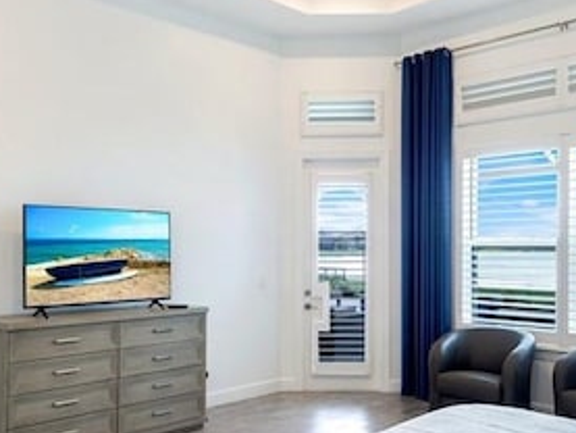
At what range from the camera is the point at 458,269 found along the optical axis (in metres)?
5.76

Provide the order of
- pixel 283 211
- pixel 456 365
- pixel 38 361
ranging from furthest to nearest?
pixel 283 211, pixel 456 365, pixel 38 361

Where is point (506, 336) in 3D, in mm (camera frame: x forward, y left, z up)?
(5070, -1714, -964)

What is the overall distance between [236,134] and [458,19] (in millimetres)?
2238

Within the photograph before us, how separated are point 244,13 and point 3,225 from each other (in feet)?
9.20

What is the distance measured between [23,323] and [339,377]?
331 centimetres

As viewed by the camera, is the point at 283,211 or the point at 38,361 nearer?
the point at 38,361

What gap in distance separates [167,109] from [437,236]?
2.63 meters

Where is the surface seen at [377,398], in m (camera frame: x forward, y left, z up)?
(5.75, -0.81, -1.69)

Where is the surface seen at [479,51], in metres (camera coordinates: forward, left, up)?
(5.78, -1.65, 1.43)

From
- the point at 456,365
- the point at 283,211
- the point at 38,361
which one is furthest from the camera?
the point at 283,211

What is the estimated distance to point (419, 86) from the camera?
596 centimetres

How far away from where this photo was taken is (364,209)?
6191 mm

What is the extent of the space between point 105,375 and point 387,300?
2969 mm

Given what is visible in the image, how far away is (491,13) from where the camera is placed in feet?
18.8

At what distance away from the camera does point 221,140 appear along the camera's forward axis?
18.6ft

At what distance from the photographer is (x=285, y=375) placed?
19.9 feet

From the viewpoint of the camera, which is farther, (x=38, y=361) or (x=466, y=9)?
(x=466, y=9)

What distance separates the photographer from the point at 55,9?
177 inches

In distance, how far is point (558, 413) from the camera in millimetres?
4376

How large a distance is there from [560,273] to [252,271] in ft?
8.57

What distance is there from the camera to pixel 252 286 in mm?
5873

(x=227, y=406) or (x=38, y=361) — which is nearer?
(x=38, y=361)
